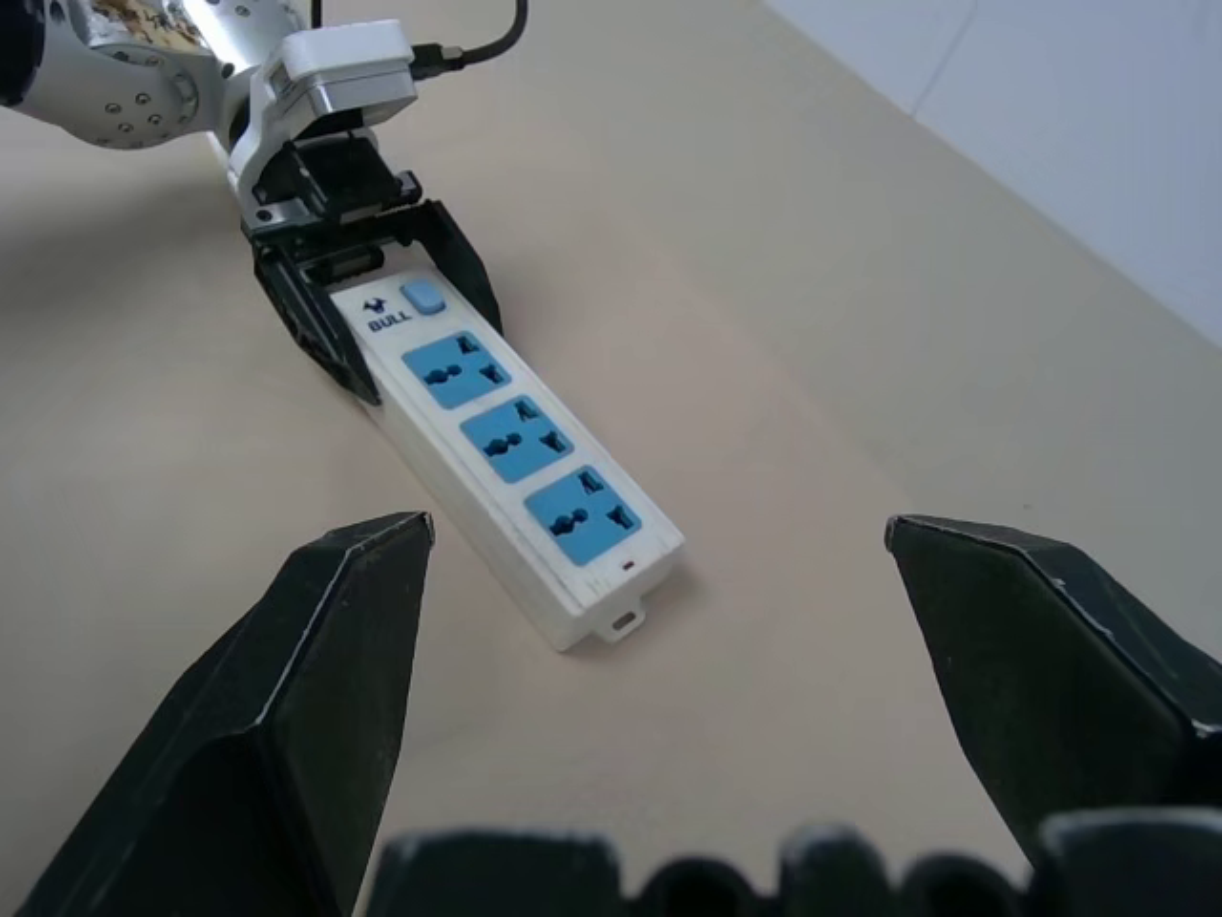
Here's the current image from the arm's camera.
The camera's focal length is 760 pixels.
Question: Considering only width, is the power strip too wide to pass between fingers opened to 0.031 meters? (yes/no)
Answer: Yes

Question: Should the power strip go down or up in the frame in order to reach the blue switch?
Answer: Up

